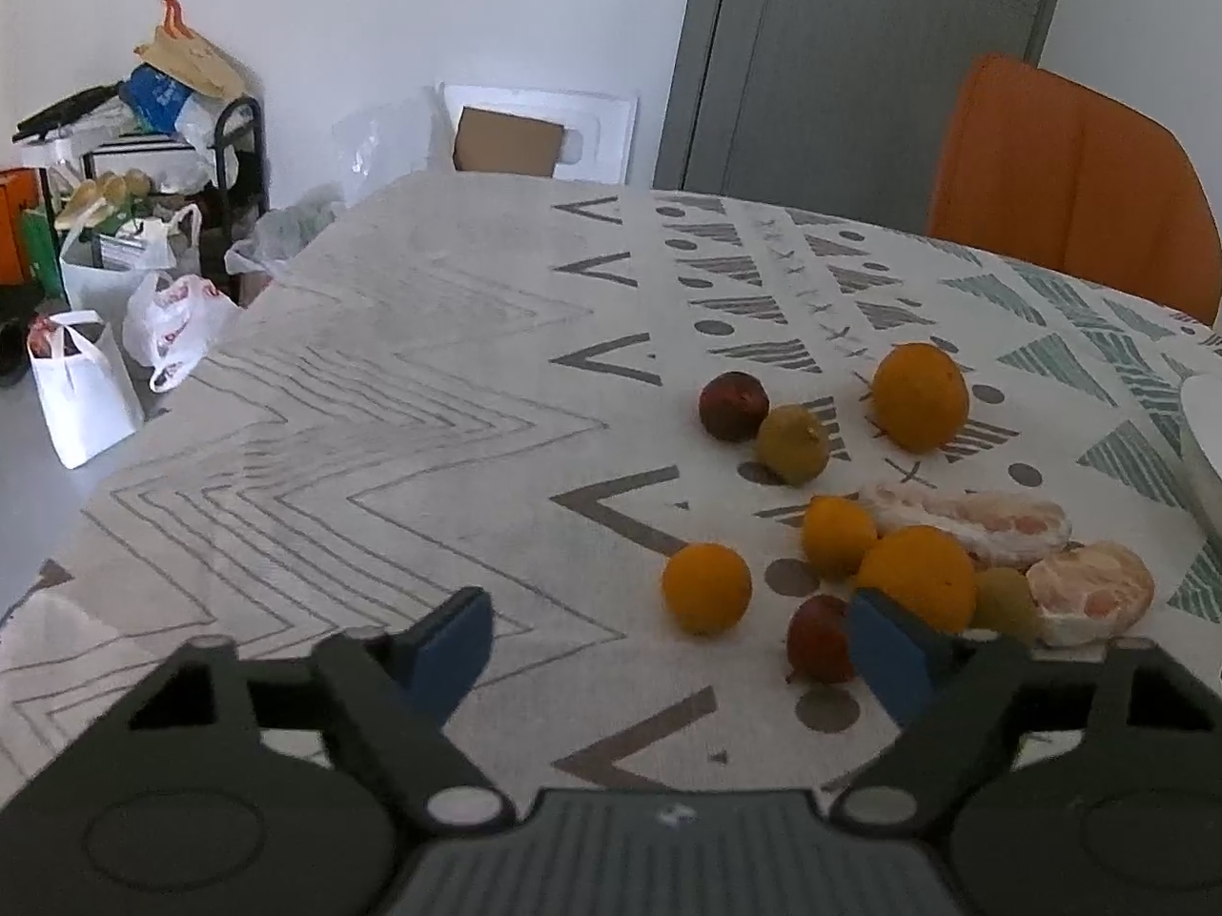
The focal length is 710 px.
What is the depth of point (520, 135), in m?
1.505
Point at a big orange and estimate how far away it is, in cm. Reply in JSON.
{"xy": [920, 396], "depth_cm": 26.8}
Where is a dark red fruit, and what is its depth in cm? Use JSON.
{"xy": [813, 638], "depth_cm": 18.3}
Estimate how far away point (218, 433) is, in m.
0.215
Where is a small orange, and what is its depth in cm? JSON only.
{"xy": [705, 588], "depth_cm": 18.9}
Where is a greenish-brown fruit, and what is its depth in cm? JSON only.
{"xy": [1005, 601], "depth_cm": 19.8}
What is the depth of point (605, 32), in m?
1.420
